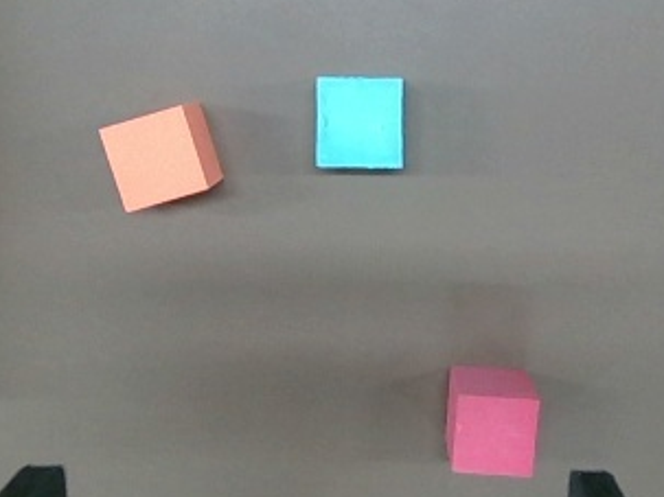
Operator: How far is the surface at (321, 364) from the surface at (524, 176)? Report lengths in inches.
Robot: 8.4 in.
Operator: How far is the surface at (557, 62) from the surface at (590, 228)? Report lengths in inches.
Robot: 5.0 in.
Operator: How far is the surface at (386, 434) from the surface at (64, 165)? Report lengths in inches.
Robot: 12.7 in.
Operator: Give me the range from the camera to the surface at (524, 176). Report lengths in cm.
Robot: 62.8 cm.
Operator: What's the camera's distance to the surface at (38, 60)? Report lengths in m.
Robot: 0.626 m.
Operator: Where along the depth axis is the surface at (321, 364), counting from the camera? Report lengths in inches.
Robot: 26.3 in.
